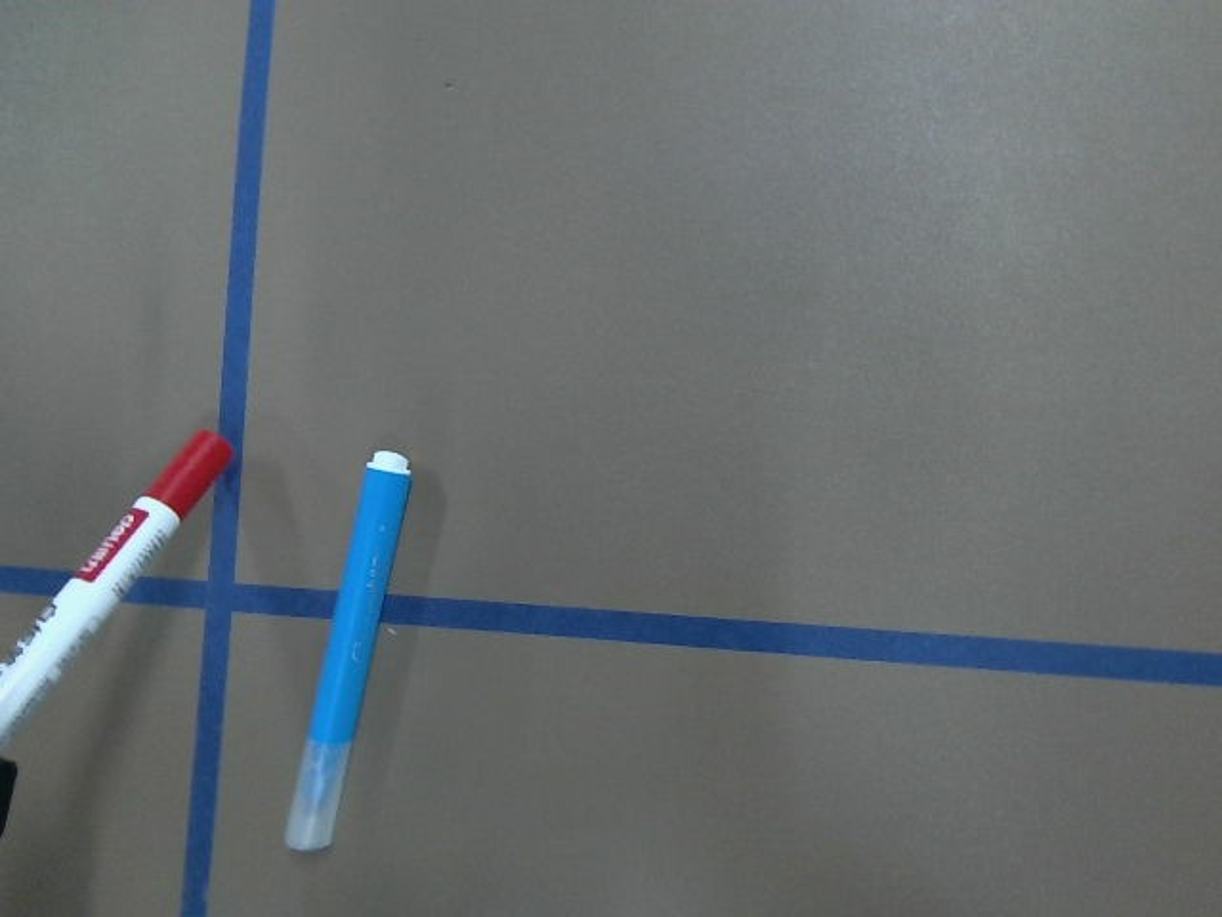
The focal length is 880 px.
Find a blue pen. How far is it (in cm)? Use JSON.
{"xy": [388, 476], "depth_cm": 29.4}
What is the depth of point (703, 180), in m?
0.30
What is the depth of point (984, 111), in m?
0.29
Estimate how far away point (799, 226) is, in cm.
29.3
